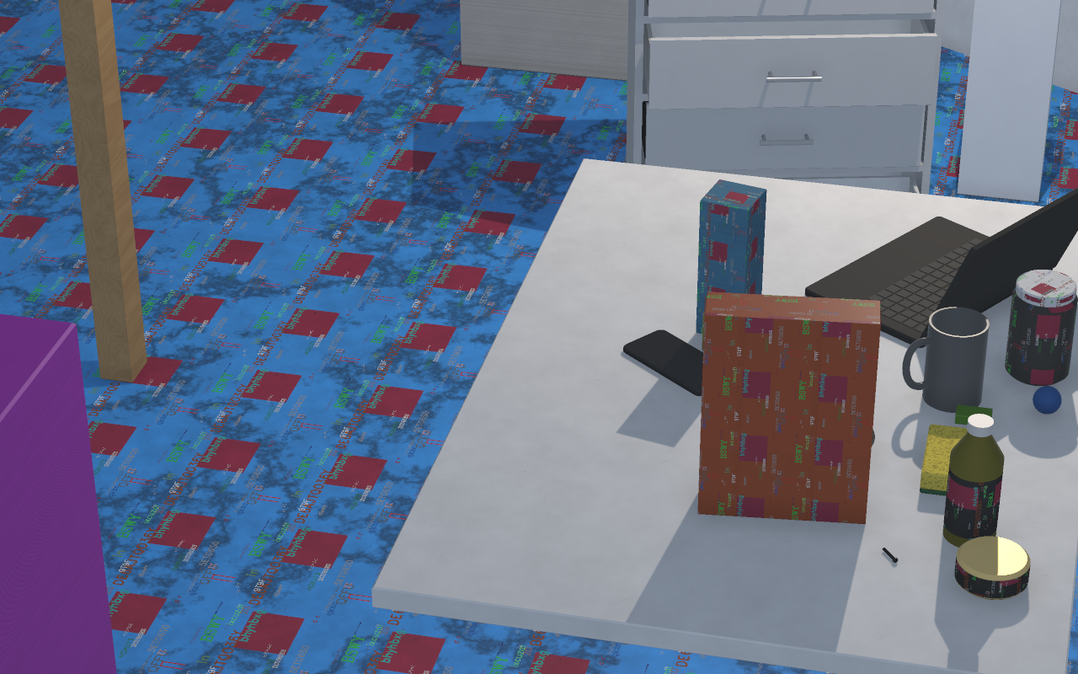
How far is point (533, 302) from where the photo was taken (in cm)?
347.7

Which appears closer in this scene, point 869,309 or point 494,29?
point 869,309

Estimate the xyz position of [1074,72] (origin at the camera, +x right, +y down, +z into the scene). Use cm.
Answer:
(123.0, -60.9, 576.5)

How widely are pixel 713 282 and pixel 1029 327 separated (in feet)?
1.377

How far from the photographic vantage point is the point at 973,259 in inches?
127.71

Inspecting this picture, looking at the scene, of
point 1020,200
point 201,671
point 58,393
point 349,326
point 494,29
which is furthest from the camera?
point 494,29

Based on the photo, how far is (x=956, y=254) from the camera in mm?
3562

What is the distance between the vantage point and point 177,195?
5.367 m

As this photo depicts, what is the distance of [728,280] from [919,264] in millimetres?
348

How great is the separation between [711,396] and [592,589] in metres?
0.266

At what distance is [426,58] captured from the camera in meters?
5.960

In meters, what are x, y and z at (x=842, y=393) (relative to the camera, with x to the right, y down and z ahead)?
(0.354, 0.066, 2.927)

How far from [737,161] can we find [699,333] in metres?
1.691

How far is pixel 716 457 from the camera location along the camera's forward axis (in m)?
2.992

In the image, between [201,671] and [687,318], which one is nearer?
[687,318]

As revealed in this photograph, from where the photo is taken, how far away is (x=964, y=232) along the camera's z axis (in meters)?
3.618

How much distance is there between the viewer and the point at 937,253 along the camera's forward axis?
3567 millimetres
